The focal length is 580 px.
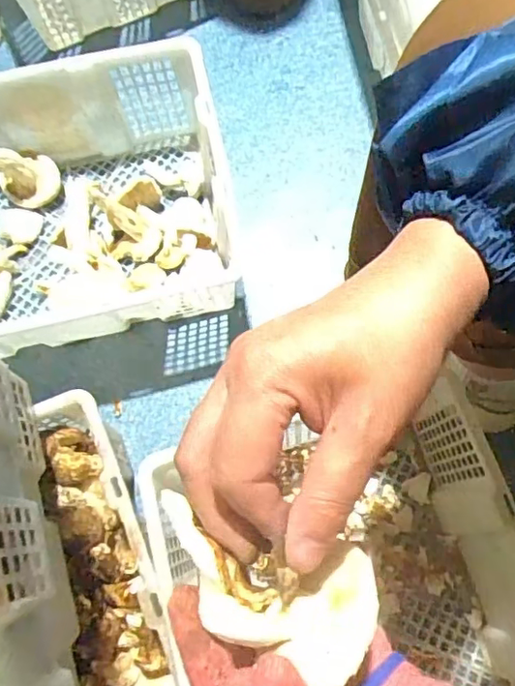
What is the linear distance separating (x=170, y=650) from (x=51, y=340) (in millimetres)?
429

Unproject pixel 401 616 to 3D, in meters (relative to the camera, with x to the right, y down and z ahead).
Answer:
(0.168, 0.319, 0.671)

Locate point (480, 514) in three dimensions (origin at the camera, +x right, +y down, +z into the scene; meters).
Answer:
(0.239, 0.183, 0.611)

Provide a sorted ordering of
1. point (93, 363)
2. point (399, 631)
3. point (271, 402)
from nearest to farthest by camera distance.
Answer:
point (271, 402), point (399, 631), point (93, 363)

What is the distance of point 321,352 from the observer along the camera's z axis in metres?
0.21

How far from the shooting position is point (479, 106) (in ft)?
0.75

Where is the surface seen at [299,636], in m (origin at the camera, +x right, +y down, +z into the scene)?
(0.017, 0.118, 0.233)

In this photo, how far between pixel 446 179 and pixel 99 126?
2.307 ft

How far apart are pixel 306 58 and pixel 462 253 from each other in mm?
776

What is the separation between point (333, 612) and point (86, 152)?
31.10 inches

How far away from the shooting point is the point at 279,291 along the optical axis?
0.81 meters

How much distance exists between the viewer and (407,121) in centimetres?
24.0

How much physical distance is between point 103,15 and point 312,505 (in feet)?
3.09

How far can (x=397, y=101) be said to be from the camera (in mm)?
282

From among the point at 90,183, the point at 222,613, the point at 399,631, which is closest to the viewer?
the point at 222,613

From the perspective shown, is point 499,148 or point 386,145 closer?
point 499,148

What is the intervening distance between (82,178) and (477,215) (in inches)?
30.14

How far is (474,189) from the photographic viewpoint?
228 mm

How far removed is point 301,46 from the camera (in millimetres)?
889

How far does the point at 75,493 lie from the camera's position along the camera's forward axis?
64.8 cm

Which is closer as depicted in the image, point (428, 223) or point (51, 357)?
point (428, 223)

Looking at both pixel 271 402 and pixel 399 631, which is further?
pixel 399 631

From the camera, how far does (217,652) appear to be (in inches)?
9.46
